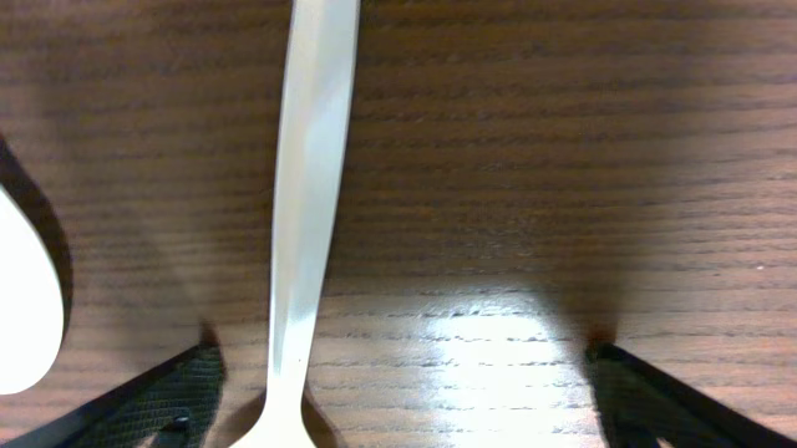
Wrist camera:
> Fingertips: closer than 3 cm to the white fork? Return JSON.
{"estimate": false}
